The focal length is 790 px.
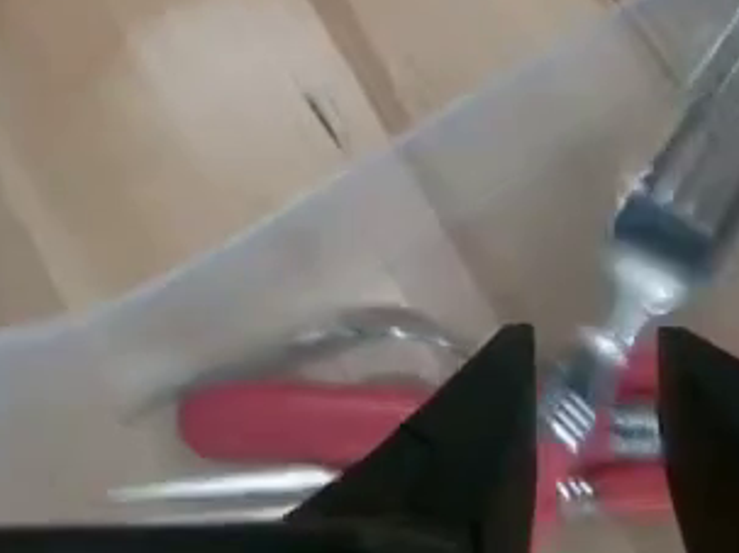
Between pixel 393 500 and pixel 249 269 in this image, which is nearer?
pixel 393 500

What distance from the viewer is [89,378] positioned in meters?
0.206

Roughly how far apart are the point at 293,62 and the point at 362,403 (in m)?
0.086

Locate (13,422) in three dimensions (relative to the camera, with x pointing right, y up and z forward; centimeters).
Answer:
(-8.1, -3.4, 20.9)

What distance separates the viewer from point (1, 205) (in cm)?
21.3

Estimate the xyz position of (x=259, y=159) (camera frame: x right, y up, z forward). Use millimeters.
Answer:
(-26, 29, 201)

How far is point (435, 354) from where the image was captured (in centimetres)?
19.0

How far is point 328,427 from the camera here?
17.7 centimetres

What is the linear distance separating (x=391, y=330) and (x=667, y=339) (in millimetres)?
101

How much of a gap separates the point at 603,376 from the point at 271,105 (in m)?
0.104

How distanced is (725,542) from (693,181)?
0.111 meters

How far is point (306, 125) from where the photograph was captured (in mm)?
200

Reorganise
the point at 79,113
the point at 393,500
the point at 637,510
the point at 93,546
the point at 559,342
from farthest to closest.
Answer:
1. the point at 79,113
2. the point at 559,342
3. the point at 637,510
4. the point at 393,500
5. the point at 93,546

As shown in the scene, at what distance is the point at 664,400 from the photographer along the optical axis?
95 mm

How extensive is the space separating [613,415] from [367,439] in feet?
0.170

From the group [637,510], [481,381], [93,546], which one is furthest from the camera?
[637,510]

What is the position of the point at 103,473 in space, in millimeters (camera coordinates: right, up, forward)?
(-60, -46, 204)

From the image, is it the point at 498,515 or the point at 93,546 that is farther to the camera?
the point at 498,515

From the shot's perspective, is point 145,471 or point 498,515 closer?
point 498,515

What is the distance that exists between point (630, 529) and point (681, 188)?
7.9 cm

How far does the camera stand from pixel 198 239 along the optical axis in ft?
0.666

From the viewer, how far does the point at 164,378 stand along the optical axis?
0.202 meters

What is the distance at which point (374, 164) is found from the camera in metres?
0.196
